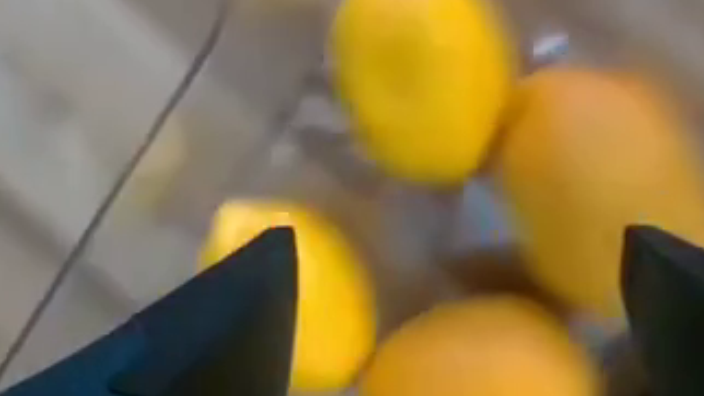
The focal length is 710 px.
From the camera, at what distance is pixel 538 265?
0.678ft

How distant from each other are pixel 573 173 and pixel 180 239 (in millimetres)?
155

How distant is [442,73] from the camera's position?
196 millimetres

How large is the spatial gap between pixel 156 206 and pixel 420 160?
0.117 m

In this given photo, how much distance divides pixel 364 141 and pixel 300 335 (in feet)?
0.206

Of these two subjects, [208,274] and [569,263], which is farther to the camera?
[569,263]

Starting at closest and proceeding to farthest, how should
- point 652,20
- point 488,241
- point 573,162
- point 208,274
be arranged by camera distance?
point 208,274 → point 573,162 → point 652,20 → point 488,241

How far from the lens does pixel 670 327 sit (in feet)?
0.291

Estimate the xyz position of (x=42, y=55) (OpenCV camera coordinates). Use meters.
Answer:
(-0.116, -0.054, 0.271)

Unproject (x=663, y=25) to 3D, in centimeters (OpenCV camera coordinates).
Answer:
(10.4, -5.8, 22.6)

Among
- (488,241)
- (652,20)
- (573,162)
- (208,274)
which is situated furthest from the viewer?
(488,241)

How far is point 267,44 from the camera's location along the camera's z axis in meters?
0.254

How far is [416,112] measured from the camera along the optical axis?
20.1cm

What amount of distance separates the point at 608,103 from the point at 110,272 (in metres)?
0.199

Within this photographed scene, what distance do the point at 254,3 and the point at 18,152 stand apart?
0.365ft

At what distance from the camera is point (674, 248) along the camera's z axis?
0.094 metres

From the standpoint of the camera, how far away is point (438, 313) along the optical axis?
0.220 meters

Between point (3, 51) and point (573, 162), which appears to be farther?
point (3, 51)

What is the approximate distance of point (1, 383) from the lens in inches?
12.18

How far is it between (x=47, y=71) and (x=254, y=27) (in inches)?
3.28

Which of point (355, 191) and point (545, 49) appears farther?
point (355, 191)

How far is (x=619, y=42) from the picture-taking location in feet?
0.754

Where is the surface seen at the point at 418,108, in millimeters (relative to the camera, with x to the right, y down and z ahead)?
(19, -26, 201)
